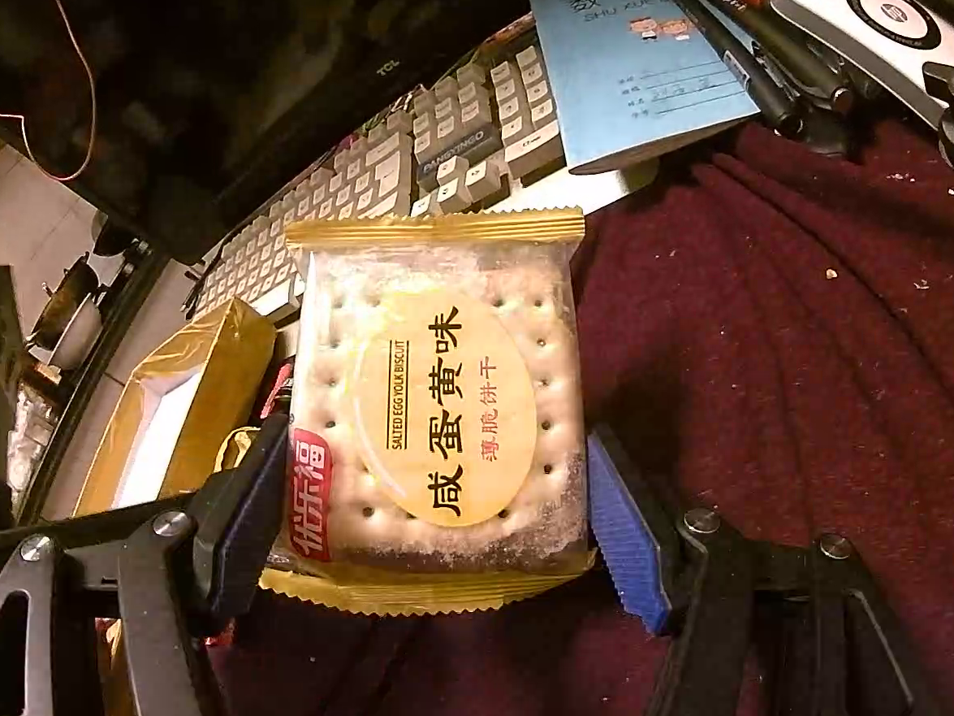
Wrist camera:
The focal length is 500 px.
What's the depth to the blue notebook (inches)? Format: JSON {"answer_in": 7.5}
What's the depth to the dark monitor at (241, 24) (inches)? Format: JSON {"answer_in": 12.3}
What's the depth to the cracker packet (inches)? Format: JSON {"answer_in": 4.2}
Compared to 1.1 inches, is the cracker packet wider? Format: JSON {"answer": true}
